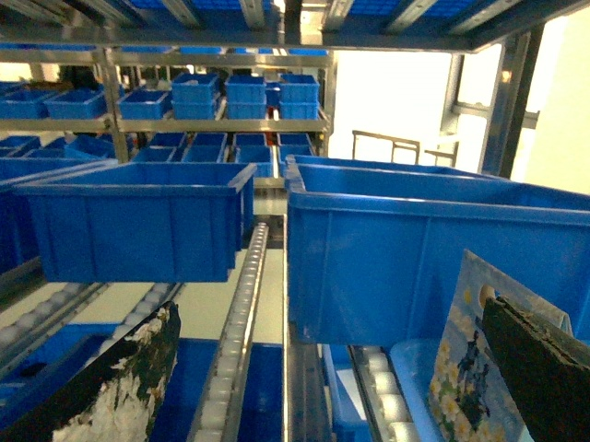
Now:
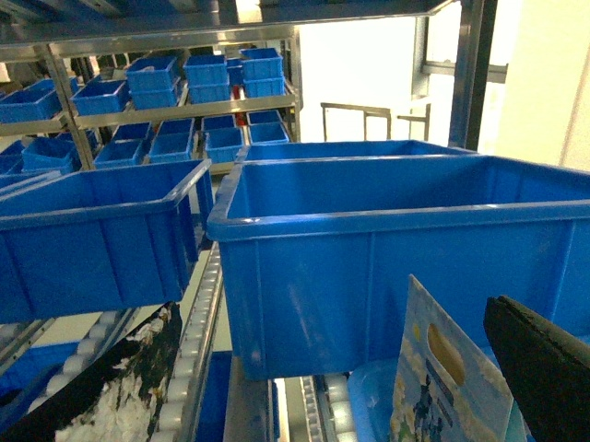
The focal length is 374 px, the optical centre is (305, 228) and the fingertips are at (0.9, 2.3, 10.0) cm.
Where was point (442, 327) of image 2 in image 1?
[495, 284]
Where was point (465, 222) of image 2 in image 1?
[510, 218]
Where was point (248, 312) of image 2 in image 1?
[312, 281]
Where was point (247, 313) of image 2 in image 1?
[311, 282]
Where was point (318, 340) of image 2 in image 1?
[369, 312]
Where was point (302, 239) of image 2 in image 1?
[369, 216]
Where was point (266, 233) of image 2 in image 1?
[339, 206]
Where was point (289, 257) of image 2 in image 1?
[354, 230]
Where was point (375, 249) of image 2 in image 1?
[429, 233]
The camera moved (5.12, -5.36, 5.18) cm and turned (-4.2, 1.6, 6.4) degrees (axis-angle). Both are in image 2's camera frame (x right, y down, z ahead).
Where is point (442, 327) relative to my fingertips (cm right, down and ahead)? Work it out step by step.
Same point in image 1: (495, 284)
Lens distortion: small
With the camera's turn undone = (495, 284) rotated by (4.2, -1.6, -6.4) degrees = (484, 235)
Disparity in y = 235 - 327 = -92 px
Pixels from centre = 235 - 228 = 7 px
Depth = (focal length * move down - pixels from centre * move ahead) / disparity = (374 * (-5.36) - 7 * 5.18) / (-92) = (-2004.64 - 36.26) / (-92) = -2040.9 / (-92) = 22.2 cm
Right of the camera = (x - centre x) * depth / focal length = (442 - 305) * 22.2 / 374 = 8.1 cm
Down from the camera = (y - centre y) * depth / focal length = (327 - 228) * 22.2 / 374 = 5.9 cm
Offset = (right, down, depth) - fingertips = (8.1, 5.9, 22.2) - (0.9, 2.3, 10.0) = (7.2, 3.6, 12.2) cm
Between the fingers? no
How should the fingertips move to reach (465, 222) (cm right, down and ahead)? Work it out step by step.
Same point in image 1: (510, 218)
Lens distortion: small
With the camera's turn undone = (510, 218) rotated by (4.2, -1.6, -6.4) degrees = (494, 169)
Disparity in y = 169 - 222 = -53 px
Pixels from centre = 169 - 228 = -59 px
Depth = (focal length * move down - pixels from centre * move ahead) / disparity = (374 * (-5.36) - (-59) * 5.18) / (-53) = (-2004.64 - (-305.62)) / (-53) = -1699.02 / (-53) = 32.1 cm
Right of the camera = (x - centre x) * depth / focal length = (465 - 305) * 32.1 / 374 = 13.7 cm
Down from the camera = (y - centre y) * depth / focal length = (222 - 228) * 32.1 / 374 = -0.5 cm
Offset = (right, down, depth) - fingertips = (13.7, -0.5, 32.1) - (0.9, 2.3, 10.0) = (12.8, -2.8, 22.1) cm
Between the fingers? no
